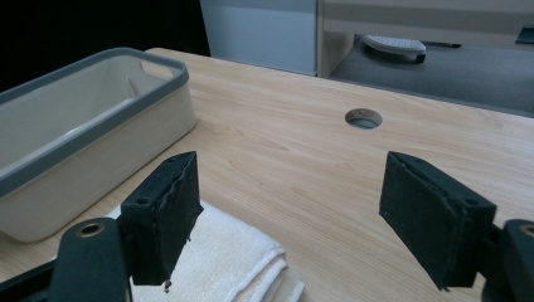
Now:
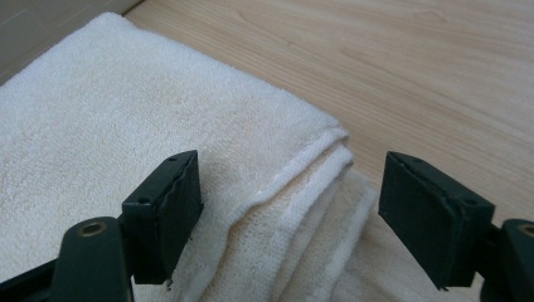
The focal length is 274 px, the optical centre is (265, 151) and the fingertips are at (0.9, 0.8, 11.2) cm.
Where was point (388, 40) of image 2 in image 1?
[320, 182]
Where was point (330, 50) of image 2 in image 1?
[285, 189]
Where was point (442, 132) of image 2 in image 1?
[349, 243]
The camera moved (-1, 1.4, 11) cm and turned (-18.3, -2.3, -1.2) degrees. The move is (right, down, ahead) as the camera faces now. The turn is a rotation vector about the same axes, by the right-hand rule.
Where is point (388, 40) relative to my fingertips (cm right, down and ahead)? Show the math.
In image 1: (320, 182)
Lens distortion: small
With the camera's turn undone = (320, 182) rotated by (18.3, 2.3, 1.2) degrees = (333, 95)
Disparity in x = 333 - 388 = -55 px
Pixels from centre = 333 - 265 = 68 px
Depth = (focal length · move right - pixels from centre · move ahead) / disparity = (274 · (-1) - 68 · 11) / (-55) = (-274 - 748) / (-55) = -1022 / (-55) = 18.6 cm
Right of the camera = (x - centre x) · depth / focal length = (388 - 265) · 18.6 / 274 = 8.3 cm
Down from the camera = (y - centre y) · depth / focal length = (40 - 151) · 18.6 / 274 = -7.5 cm
Offset = (right, down, depth) - fingertips = (8.3, -7.5, 18.6) - (0.9, 0.8, 11.2) = (7.4, -8.3, 7.4) cm
Would closing now pinch that exact spot? no
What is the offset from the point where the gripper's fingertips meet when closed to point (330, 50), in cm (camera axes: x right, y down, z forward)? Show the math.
In image 1: (285, 189)
Lens distortion: small
With the camera's turn undone = (285, 189) rotated by (18.3, 2.3, 1.2) degrees = (296, 101)
Disparity in y = 101 - 50 = 51 px
Pixels from centre = 101 - 151 = -50 px
Depth = (focal length · move down - pixels from centre · move ahead) / disparity = (274 · 1.4 - (-50) · 11) / 51 = (383.6 - (-550)) / 51 = 933.6 / 51 = 18.3 cm
Right of the camera = (x - centre x) · depth / focal length = (330 - 265) · 18.3 / 274 = 4.3 cm
Down from the camera = (y - centre y) · depth / focal length = (50 - 151) · 18.3 / 274 = -6.7 cm
Offset = (right, down, depth) - fingertips = (4.3, -6.7, 18.3) - (0.9, 0.8, 11.2) = (3.4, -7.5, 7.1) cm
Would closing now pinch that exact spot? no
